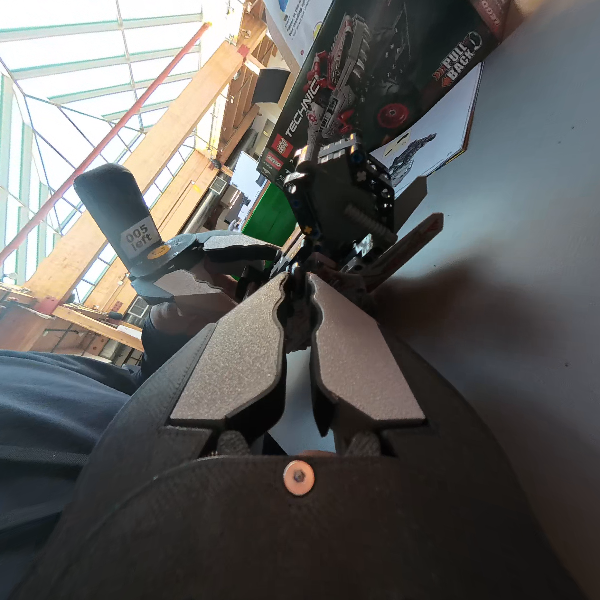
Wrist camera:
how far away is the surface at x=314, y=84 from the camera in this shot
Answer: about 12.1 inches
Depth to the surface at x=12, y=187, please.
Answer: about 180.6 inches
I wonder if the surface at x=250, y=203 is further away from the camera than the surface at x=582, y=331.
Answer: yes
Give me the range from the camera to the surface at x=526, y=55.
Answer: about 7.4 inches
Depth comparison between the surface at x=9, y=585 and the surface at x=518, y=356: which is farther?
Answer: the surface at x=9, y=585
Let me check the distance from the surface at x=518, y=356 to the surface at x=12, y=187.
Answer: about 283.9 inches
